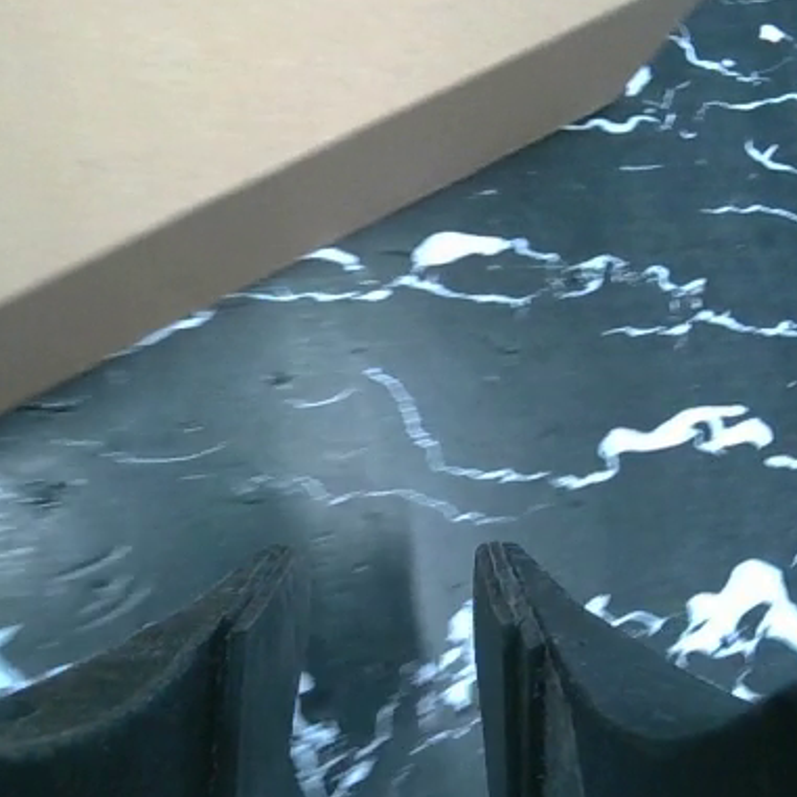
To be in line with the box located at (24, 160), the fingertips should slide 6.3 centimeters to the left.
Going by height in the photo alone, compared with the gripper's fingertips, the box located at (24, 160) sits higher.
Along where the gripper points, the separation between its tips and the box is 5.3 centimeters.
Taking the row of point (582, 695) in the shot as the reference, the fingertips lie above it.
